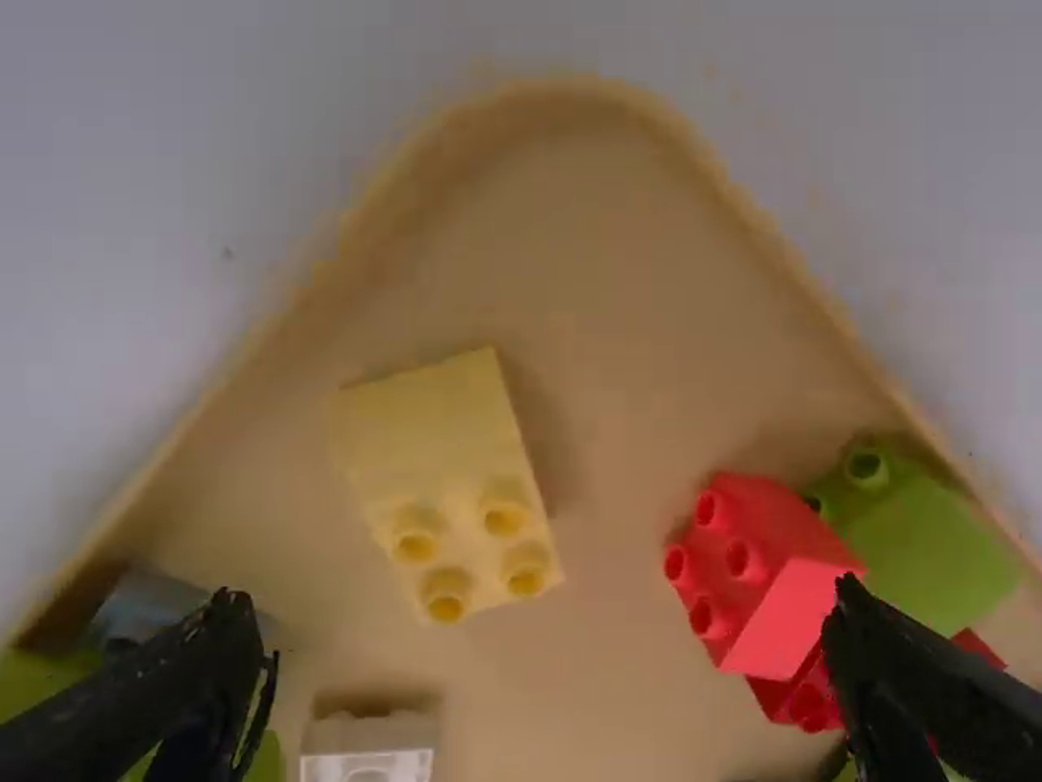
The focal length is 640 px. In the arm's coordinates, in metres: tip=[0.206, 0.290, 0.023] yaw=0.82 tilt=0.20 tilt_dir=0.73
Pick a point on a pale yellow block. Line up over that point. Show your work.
Pale yellow block: at (448, 479)
Going straight down, the gripper lands at: (509, 520)
Error right in the picture ≈ -0.011 m
Error up in the picture ≈ 0.007 m
Picture right, in the arm's axes = (cos(yaw), sin(yaw)) = (cos(0.82), sin(0.82)) = (0.682, 0.731)
Picture up, in the arm's axes = (-sin(yaw), cos(yaw)) = (-0.731, 0.682)
Move = error right × picture right + error up × picture up = -0.011 × (0.682, 0.731) + 0.007 × (-0.731, 0.682) = (-0.013, -0.003) m
New position = tip + move = (0.206, 0.290) + (-0.013, -0.003) = (0.193, 0.287) m
Distance to move = √((-0.013)² + (-0.003)²) = 0.013 m
Lined up already (within 0.02 m)? 0.013 < 0.02, so yes
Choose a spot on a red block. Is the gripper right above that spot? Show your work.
Red block: at (757, 571)
Going straight down, the gripper lands at: (509, 520)
Error right in the picture ≈ 0.048 m
Error up in the picture ≈ -0.014 m
Picture right, in the arm's axes = (cos(yaw), sin(yaw)) = (cos(0.82), sin(0.82)) = (0.682, 0.731)
Picture up, in the arm's axes = (-sin(yaw), cos(yaw)) = (-0.731, 0.682)
Move = error right × picture right + error up × picture up = 0.048 × (0.682, 0.731) + (-0.014) × (-0.731, 0.682) = (0.043, 0.026) m
New position = tip + move = (0.206, 0.290) + (0.043, 0.026) = (0.249, 0.316) m
Distance to move = √(0.043² + 0.026²) = 0.050 m
Lined up (within 0.02 m)? 0.050 ≥ 0.02, so no
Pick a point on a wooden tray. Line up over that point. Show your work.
Wooden tray: at (619, 263)
Going straight down, the gripper lands at: (509, 520)
Error right in the picture ≈ 0.025 m
Error up in the picture ≈ 0.040 m
Picture right, in the arm's axes = (cos(yaw), sin(yaw)) = (cos(0.82), sin(0.82)) = (0.682, 0.731)
Picture up, in the arm's axes = (-sin(yaw), cos(yaw)) = (-0.731, 0.682)
Move = error right × picture right + error up × picture up = 0.025 × (0.682, 0.731) + 0.040 × (-0.731, 0.682) = (-0.012, 0.046) m
New position = tip + move = (0.206, 0.290) + (-0.012, 0.046) = (0.194, 0.336) m
Distance to move = √((-0.012)² + 0.046²) = 0.048 m
Lined up already (within 0.02 m)? 0.048 ≥ 0.02, so no
